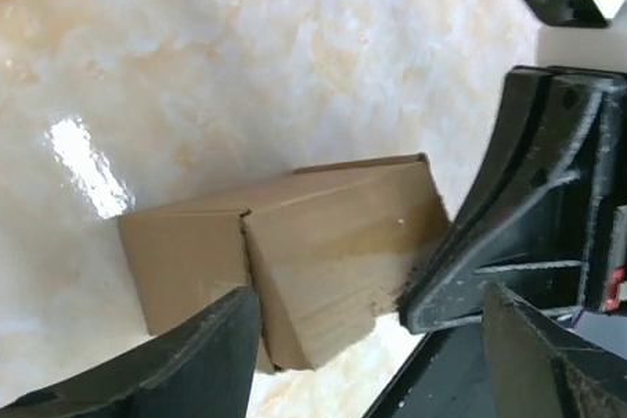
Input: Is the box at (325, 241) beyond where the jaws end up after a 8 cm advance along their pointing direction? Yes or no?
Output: No.
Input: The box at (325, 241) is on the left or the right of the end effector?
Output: left
